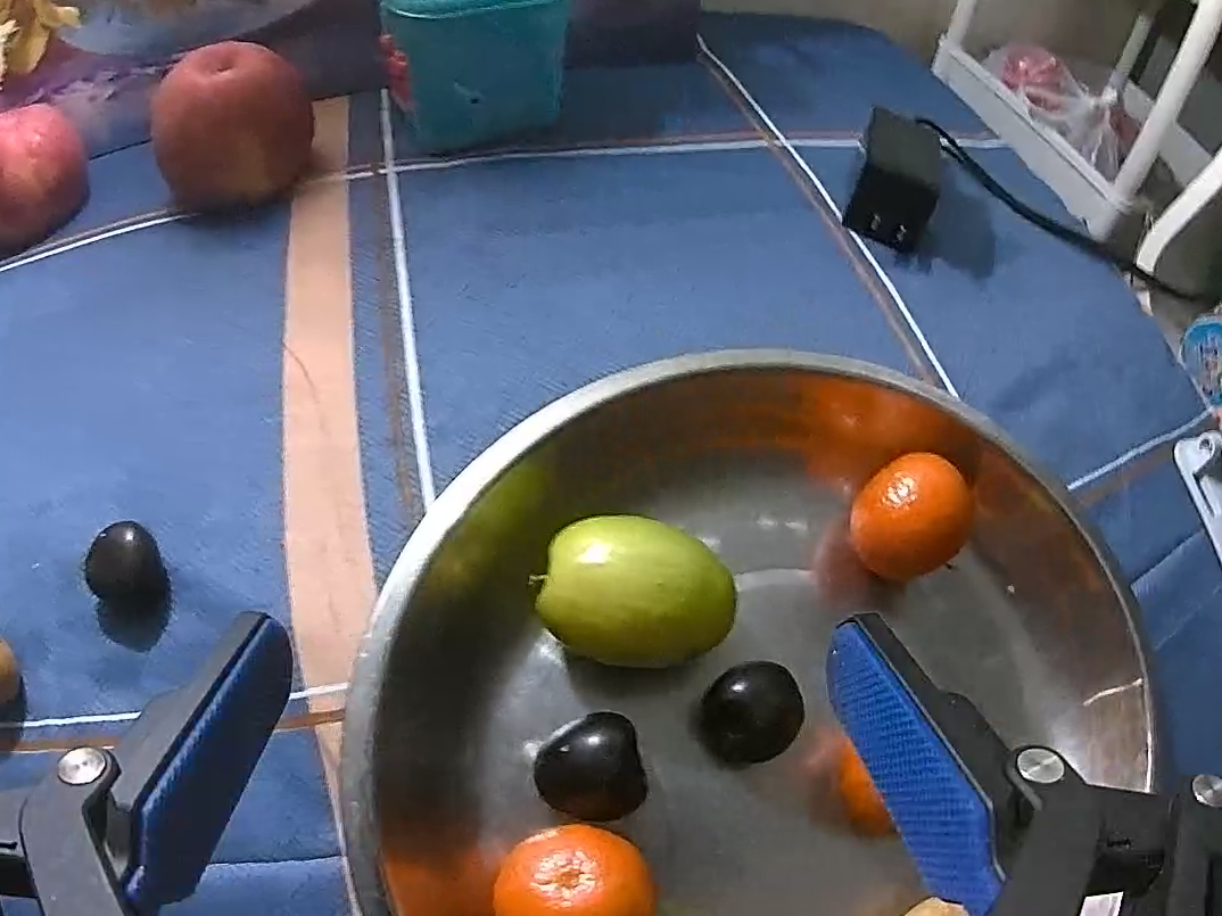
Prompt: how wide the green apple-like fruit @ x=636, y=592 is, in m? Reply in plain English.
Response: The width of the green apple-like fruit @ x=636, y=592 is 0.049 m.

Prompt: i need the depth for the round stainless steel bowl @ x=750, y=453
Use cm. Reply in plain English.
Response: The estimated depth of the round stainless steel bowl @ x=750, y=453 from the camera is 21.6 cm.

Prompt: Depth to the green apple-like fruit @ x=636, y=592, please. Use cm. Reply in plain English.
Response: From the lens, the green apple-like fruit @ x=636, y=592 is about 16.3 cm away.

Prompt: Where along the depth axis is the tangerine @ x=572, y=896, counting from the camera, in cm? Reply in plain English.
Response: The tangerine @ x=572, y=896 sits 12.6 cm from the camera.

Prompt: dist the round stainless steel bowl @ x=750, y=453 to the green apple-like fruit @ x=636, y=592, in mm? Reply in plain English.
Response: The green apple-like fruit @ x=636, y=592 lies at a distance from the round stainless steel bowl @ x=750, y=453 of about 75 mm.

